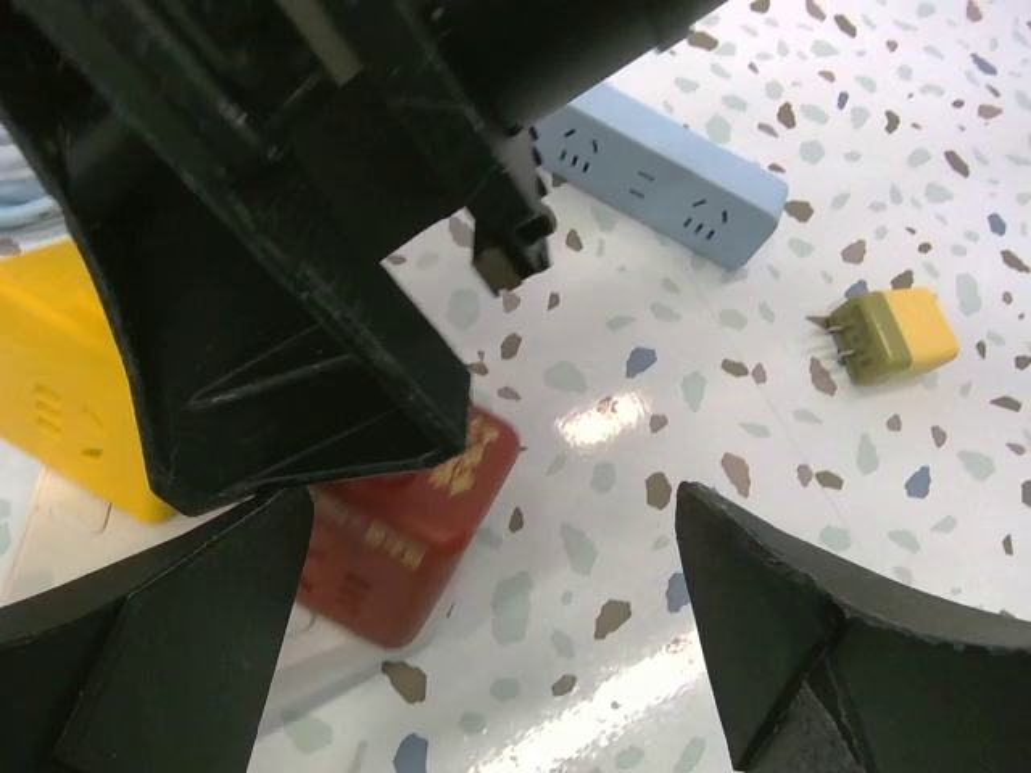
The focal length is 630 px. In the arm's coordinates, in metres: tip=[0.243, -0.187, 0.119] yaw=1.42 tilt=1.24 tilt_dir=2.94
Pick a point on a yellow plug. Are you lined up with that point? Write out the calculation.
Yellow plug: pixel (893, 334)
Going straight down, the gripper lands at: (483, 510)
Error right in the picture ≈ 0.196 m
Error up in the picture ≈ 0.104 m
Picture right, in the arm's axes = (cos(yaw), sin(yaw)) = (cos(1.42), sin(1.42)) = (0.150, 0.989)
Picture up, in the arm's axes = (-sin(yaw), cos(yaw)) = (-0.989, 0.150)
Move = error right * picture right + error up * picture up = 0.196 * (0.150, 0.989) + 0.104 * (-0.989, 0.150) = (-0.073, 0.209) m
Goal = tip + move = (0.243, -0.187) + (-0.073, 0.209) = (0.170, 0.022) m
Length of the move = sqrt((-0.073)^2 + 0.209^2) = 0.221 m
Lined up (within 0.02 m)? 0.221 >= 0.02, so no
